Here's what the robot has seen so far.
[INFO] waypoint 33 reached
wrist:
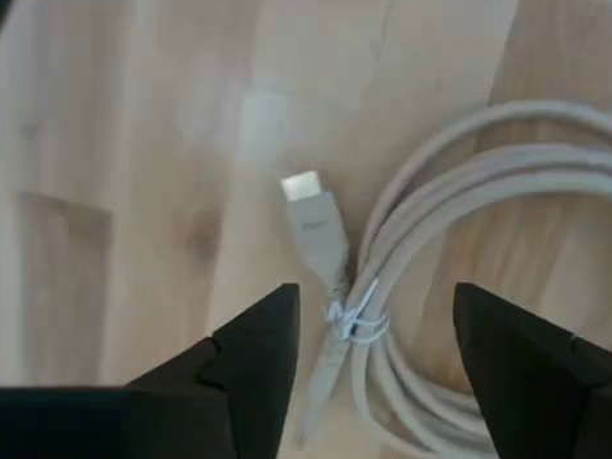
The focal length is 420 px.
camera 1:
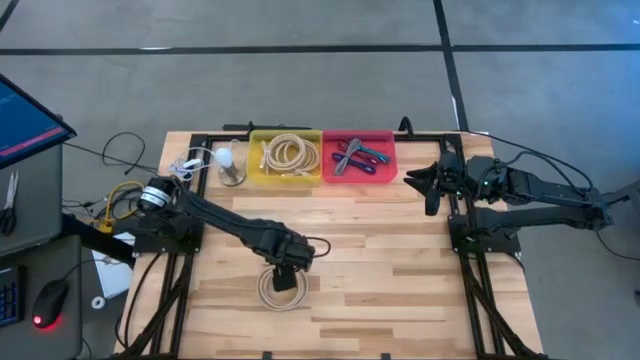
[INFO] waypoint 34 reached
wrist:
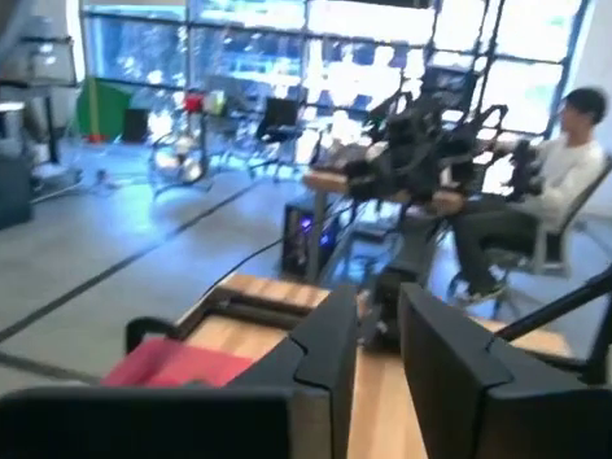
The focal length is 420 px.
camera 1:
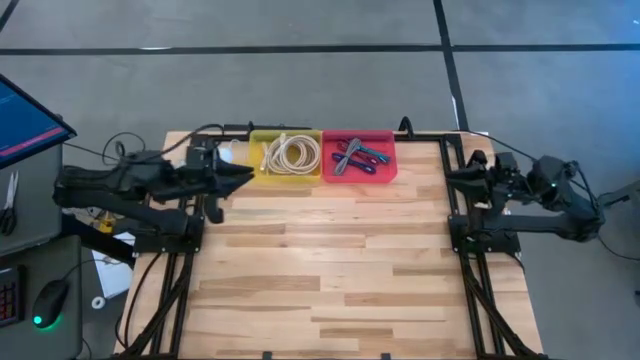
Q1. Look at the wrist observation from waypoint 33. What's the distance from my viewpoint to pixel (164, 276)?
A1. 184 mm

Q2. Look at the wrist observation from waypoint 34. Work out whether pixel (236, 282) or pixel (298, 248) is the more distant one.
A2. pixel (298, 248)

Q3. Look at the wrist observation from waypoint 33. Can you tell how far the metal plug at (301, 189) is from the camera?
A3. 164 mm

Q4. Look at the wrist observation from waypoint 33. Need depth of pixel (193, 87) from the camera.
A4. 162 mm

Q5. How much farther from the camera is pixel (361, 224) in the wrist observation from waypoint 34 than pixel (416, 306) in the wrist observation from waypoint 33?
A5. 2945 mm

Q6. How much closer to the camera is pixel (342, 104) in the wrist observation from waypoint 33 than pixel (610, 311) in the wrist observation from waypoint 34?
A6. 484 mm

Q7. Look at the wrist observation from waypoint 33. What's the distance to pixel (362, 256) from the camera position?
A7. 165 mm

